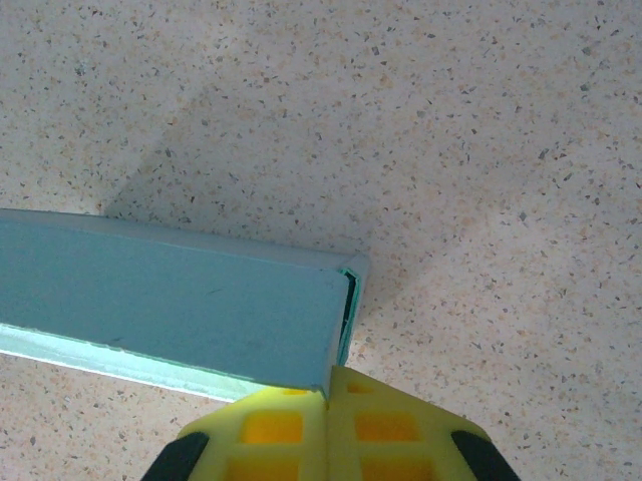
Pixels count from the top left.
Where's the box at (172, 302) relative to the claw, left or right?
left
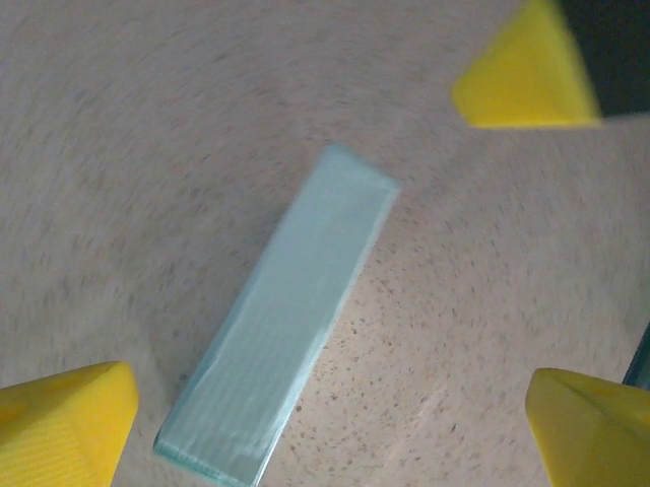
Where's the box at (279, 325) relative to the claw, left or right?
left
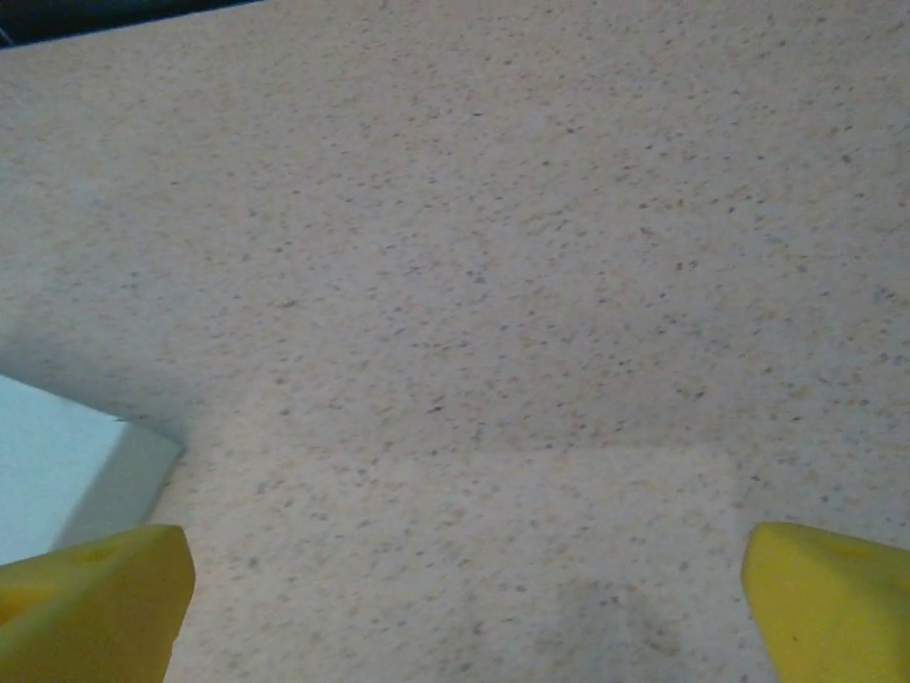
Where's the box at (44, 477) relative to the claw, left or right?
left
